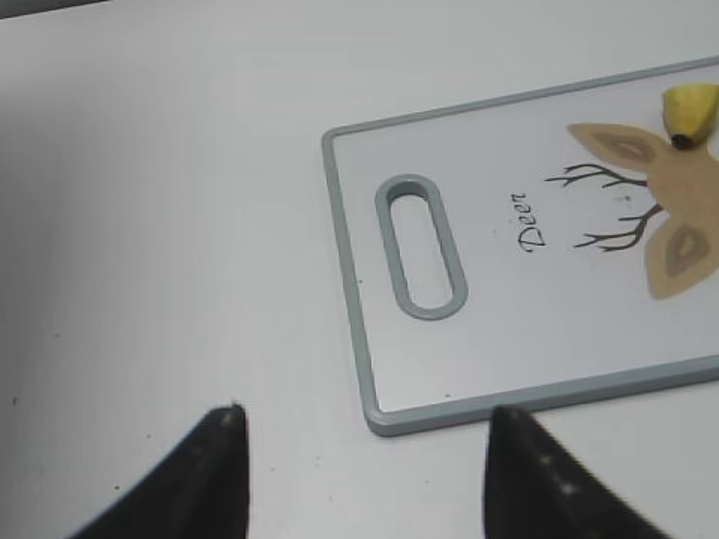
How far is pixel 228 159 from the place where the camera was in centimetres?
49.4

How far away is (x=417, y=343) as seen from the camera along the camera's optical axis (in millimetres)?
383

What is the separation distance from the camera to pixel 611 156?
0.454 metres

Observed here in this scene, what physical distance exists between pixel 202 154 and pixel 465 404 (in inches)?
10.12

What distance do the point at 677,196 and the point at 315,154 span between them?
22.3 cm

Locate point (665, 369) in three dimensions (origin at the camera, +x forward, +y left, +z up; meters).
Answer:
(0.360, -0.148, -0.048)

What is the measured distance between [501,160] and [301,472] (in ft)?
0.752

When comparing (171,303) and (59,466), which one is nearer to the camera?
(59,466)

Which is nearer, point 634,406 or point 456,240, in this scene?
point 634,406

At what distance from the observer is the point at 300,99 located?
527 mm

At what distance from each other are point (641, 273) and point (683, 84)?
16.5cm

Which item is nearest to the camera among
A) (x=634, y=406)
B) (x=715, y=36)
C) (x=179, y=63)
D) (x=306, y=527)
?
(x=306, y=527)

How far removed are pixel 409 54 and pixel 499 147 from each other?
0.123 metres

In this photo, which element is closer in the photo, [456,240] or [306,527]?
[306,527]

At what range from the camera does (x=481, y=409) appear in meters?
0.355

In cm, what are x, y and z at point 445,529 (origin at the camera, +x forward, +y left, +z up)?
(32.7, -3.8, -11.4)

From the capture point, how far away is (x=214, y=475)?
10.3 cm

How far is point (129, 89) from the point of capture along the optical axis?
0.556 meters

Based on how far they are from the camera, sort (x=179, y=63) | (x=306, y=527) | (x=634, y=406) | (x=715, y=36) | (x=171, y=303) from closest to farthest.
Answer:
(x=306, y=527), (x=634, y=406), (x=171, y=303), (x=715, y=36), (x=179, y=63)

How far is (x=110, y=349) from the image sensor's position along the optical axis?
40.6cm

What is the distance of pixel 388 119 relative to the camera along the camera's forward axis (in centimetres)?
49.7

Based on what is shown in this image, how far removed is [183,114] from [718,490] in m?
0.406

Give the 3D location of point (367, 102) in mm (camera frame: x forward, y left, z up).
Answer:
(517, -6, 117)
